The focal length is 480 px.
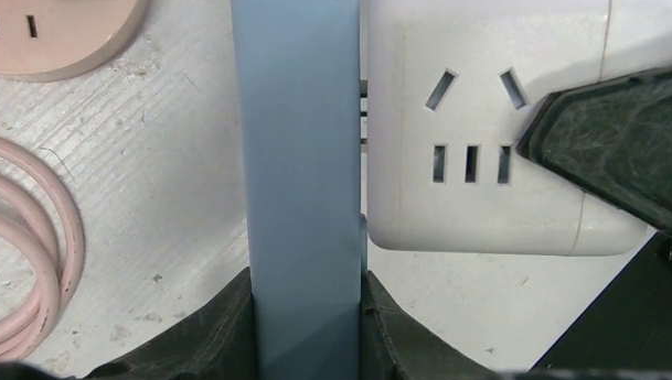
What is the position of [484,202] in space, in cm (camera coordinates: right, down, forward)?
(3.1, 0.3, 9.8)

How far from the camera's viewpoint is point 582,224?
3.79 inches

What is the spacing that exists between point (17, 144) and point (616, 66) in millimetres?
221

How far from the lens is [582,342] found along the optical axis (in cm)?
33.2

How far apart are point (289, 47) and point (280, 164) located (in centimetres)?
2.5

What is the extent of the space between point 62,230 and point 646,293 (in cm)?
38.1

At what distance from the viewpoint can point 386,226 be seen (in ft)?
0.342

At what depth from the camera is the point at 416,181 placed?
0.328ft

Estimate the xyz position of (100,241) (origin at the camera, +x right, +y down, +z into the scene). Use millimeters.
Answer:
(-110, 24, 220)

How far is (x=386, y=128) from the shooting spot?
0.325 feet

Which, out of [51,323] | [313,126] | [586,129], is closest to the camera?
[586,129]

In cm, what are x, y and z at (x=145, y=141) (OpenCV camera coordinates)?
(-8.9, -2.2, 22.2)

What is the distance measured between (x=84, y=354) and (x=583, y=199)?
0.228 m

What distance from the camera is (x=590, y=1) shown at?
0.088m

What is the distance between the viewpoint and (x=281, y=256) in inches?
4.36

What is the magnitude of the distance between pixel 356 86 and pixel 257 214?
36 mm

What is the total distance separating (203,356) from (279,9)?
0.227 ft

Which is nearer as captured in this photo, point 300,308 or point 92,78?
point 300,308

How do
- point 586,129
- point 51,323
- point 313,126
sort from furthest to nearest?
point 51,323 > point 313,126 > point 586,129

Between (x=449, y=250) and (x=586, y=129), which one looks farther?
(x=449, y=250)

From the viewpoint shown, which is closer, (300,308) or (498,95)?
(498,95)

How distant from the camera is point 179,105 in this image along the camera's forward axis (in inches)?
8.85

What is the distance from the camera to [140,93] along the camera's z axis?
219mm
